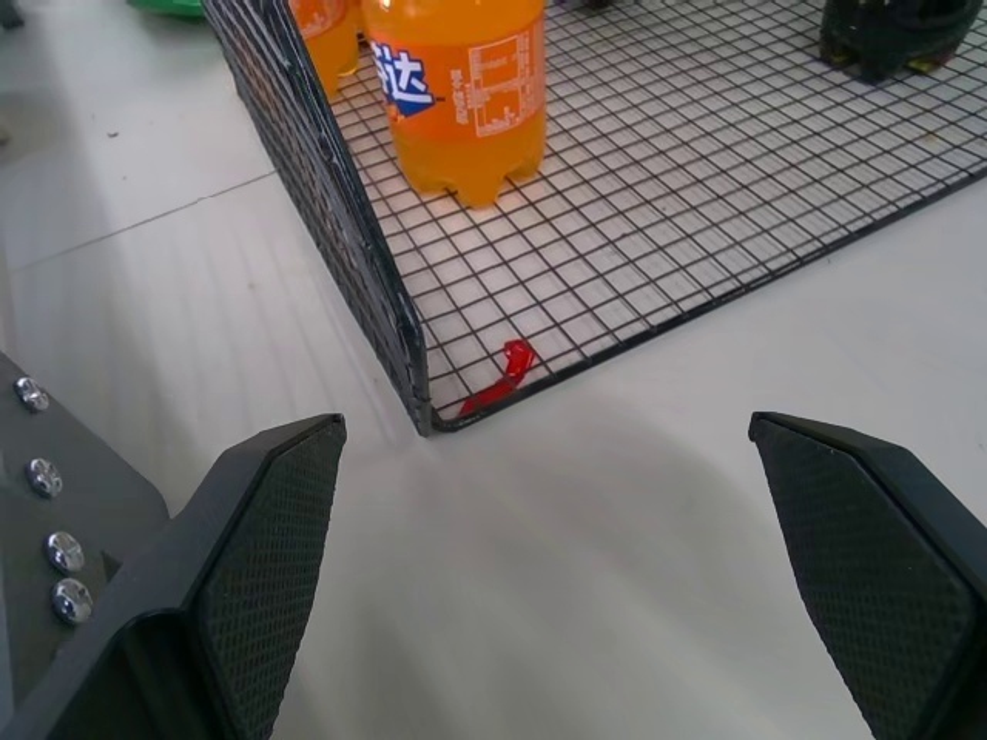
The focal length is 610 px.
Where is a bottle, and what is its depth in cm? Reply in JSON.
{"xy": [460, 62], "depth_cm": 20.1}
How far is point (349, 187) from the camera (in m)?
0.11
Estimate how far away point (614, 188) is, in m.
0.25
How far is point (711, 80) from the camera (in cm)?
29.3
